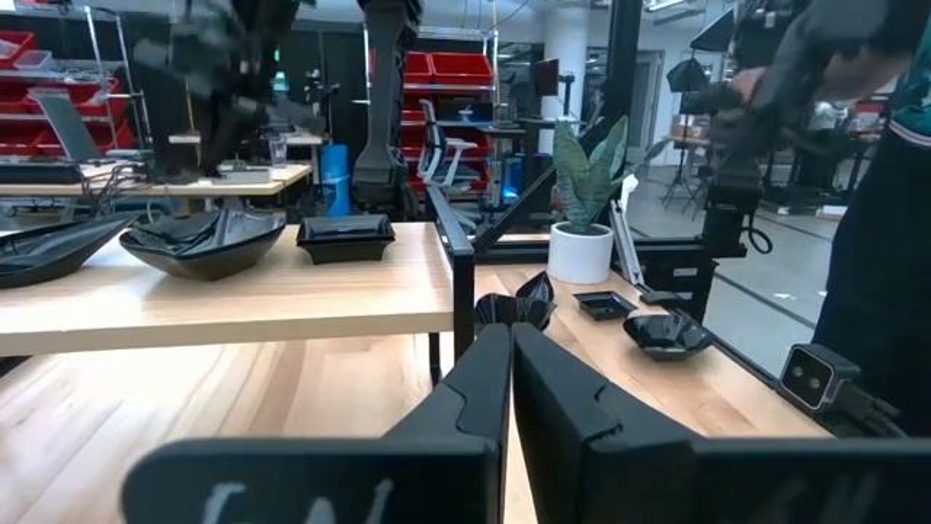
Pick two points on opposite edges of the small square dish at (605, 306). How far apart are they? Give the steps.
Real size ≈ 6.5 cm
Edges: (582, 308), (630, 303)
Size in pixels = √((630 − 582)² + (308 − 303)²) = 48 px
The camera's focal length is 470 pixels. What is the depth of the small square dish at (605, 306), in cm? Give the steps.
Distance from the camera = focal length × real size / size in pixels = 470 × 6.5 / 48 = 63.6 cm
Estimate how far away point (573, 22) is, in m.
3.90
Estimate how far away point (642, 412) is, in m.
0.07
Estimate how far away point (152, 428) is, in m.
0.38
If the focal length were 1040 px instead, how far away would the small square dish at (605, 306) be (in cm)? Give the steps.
Distance from the camera = focal length × real size / size in pixels = 1040 × 6.5 / 48 = 140.8 cm
